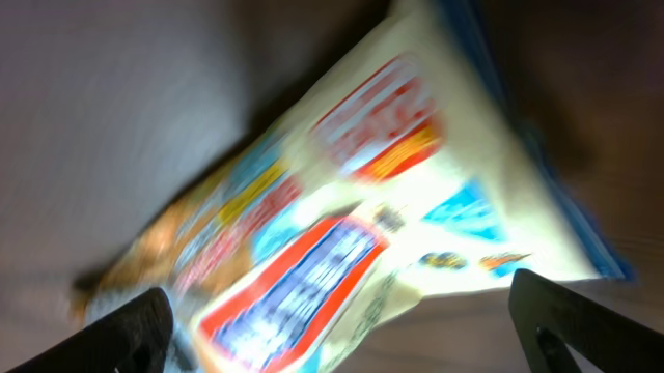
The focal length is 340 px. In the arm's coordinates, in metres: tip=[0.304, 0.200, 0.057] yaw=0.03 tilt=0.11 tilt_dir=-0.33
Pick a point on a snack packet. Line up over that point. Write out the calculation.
Snack packet: pixel (384, 207)
Where the gripper would land: (318, 224)
Error right in the image ≈ 0.026 m
Error up in the image ≈ 0.006 m
Image right, in the arm's axes = (cos(yaw), sin(yaw)) = (cos(0.03), sin(0.03)) = (1.000, 0.030)
Image up, in the arm's axes = (-sin(yaw), cos(yaw)) = (-0.030, 1.000)
Move = error right · image right + error up · image up = 0.026 · (1.000, 0.030) + 0.006 · (-0.030, 1.000) = (0.026, 0.007) m
New position = tip + move = (0.304, 0.200) + (0.026, 0.007) = (0.330, 0.207) m
Distance to move = √(0.026² + 0.007²) = 0.027 m
Lined up before moving (within 0.02 m)? 0.027 ≥ 0.02, so no
